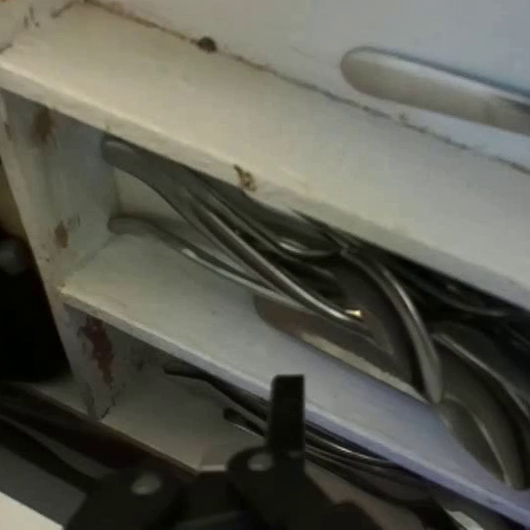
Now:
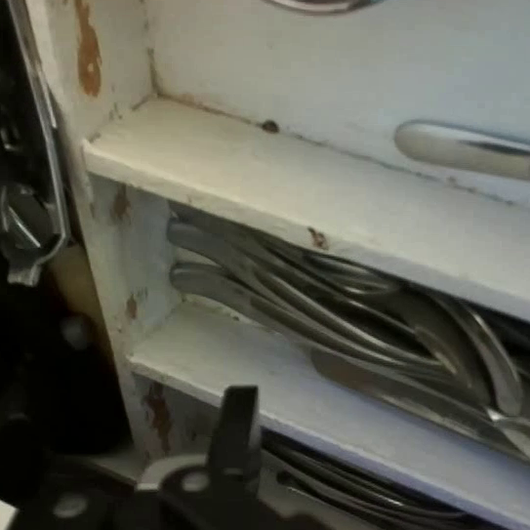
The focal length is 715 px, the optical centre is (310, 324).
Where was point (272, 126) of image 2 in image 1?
[209, 44]
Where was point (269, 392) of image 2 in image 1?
[207, 333]
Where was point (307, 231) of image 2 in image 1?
[234, 170]
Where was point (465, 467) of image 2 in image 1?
[404, 421]
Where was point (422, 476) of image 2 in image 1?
[359, 429]
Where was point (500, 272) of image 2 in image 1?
[441, 227]
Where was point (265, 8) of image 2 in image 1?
out of view
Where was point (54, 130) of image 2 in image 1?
out of view
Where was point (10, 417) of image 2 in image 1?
out of view
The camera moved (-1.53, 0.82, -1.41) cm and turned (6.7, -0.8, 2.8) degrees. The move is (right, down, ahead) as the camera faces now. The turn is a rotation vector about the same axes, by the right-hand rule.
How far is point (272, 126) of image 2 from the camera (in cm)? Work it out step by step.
Match in image 1: (209, 44)
Lens distortion: small
Without the rotation = (209, 44) rotated by (-6.7, 0.8, -2.8) degrees = (212, 142)
Shift in x = 212 - 272 = -60 px
Pixels from centre = 212 - 310 = -98 px
Depth = (focal length × move right - pixels from centre × move ahead) / shift = (715 × (-1.53) - (-98) × (-1.41)) / (-60) = (-1093.95 - 138.18) / (-60) = -1232.13 / (-60) = 20.5 cm
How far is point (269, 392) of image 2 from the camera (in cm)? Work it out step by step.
Match in image 1: (207, 333)
Lens distortion: small
Without the rotation = (207, 333) rotated by (-6.7, 0.8, -2.8) degrees = (219, 422)
Shift in x = 219 - 269 = -50 px
Pixels from centre = 219 - 310 = -91 px
Depth = (focal length × move right - pixels from centre × move ahead) / shift = (715 × (-1.53) - (-91) × (-1.41)) / (-50) = (-1093.95 - 128.31) / (-50) = -1222.26 / (-50) = 24.4 cm
